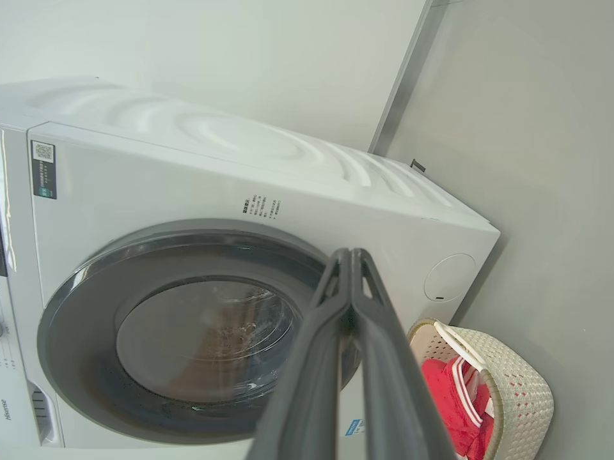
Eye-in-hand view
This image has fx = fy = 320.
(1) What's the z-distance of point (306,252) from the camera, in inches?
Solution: around 16.4 in
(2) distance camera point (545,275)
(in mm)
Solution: around 451 mm
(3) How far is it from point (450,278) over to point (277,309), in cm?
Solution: around 29.4 cm
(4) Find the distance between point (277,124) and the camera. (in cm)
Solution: around 92.3 cm
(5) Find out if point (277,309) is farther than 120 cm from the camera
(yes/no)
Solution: no
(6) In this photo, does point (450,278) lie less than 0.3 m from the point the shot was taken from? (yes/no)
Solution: no
